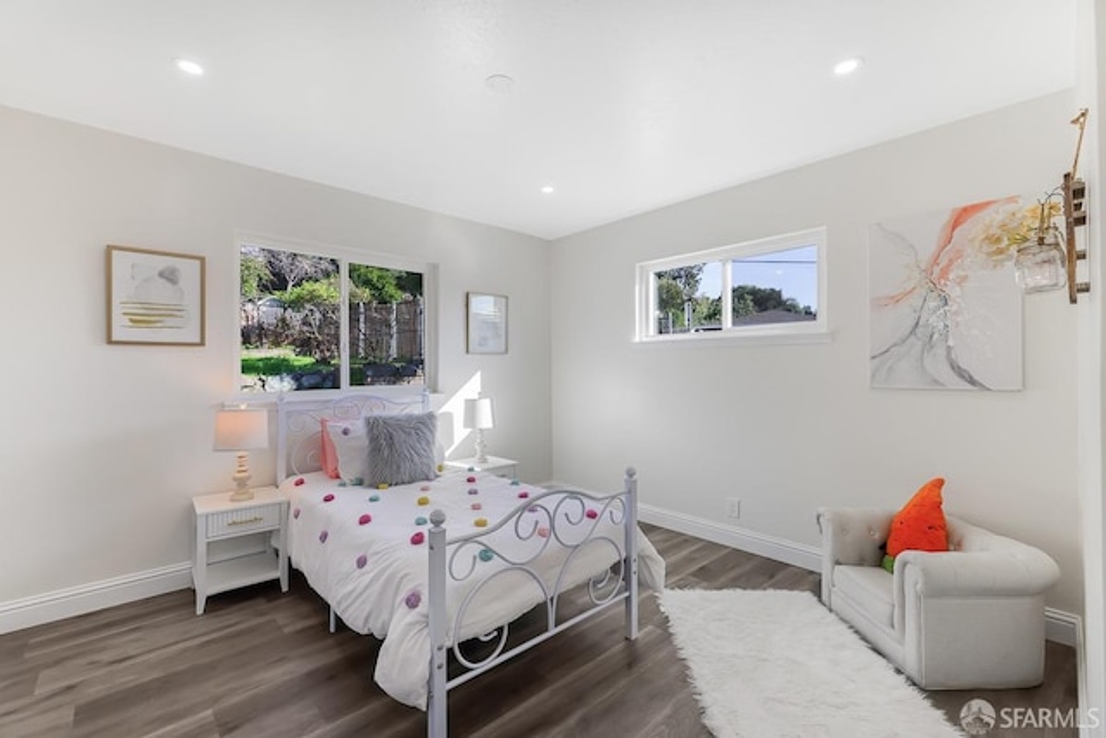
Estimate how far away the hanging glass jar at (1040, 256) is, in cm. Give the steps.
Edge pixels: (1039, 229), (1039, 292)
Actual span ≈ 21.3 cm
Apparent span = 292 - 229 = 63 px
Focal length ≈ 490 px
Distance = focal length * actual span / apparent span = 490 * 21.3 / 63 = 165.7 cm
